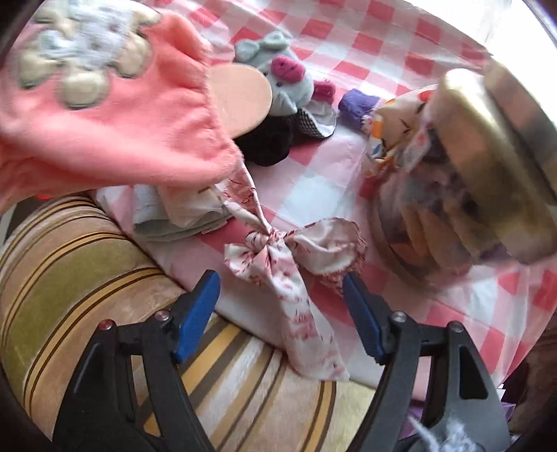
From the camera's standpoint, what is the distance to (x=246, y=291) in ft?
0.519

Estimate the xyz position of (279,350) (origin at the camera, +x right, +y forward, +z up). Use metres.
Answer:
(-0.002, 0.143, -0.103)

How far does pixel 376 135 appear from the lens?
0.158m

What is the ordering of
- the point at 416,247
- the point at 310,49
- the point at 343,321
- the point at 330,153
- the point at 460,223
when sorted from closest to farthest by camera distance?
the point at 460,223
the point at 416,247
the point at 343,321
the point at 330,153
the point at 310,49

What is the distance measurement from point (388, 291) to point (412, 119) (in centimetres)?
14.4

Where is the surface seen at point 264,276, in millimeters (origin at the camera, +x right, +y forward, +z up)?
(-10, 124, -36)

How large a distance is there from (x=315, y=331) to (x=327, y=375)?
0.044 m

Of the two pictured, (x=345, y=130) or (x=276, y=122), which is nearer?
(x=276, y=122)

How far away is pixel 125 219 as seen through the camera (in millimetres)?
181

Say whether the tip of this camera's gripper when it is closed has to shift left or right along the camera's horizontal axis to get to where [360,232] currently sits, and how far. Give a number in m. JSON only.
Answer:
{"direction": "right", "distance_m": 0.067}

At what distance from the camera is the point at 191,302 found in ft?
0.269

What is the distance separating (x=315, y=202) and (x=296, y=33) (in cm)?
40.5

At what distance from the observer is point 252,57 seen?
177 millimetres

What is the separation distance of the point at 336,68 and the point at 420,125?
26.7cm

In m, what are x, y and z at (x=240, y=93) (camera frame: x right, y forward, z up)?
(-0.032, 0.146, 0.097)

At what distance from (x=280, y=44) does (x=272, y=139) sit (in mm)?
116

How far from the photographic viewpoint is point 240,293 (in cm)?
15.8

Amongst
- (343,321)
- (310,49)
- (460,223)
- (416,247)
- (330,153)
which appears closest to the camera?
(460,223)

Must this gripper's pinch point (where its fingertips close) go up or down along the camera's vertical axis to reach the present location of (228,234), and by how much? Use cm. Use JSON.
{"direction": "up", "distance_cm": 2.2}

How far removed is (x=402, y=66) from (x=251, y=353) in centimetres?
49.1

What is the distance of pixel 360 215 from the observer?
0.599ft

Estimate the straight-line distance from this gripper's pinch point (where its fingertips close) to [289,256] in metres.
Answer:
0.013

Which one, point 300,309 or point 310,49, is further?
point 310,49

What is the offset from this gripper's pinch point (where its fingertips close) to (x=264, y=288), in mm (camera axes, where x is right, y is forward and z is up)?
(-15, 30, -19)

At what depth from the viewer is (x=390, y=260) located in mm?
161

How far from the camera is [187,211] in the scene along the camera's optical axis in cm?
13.0

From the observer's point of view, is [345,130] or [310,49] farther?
[310,49]
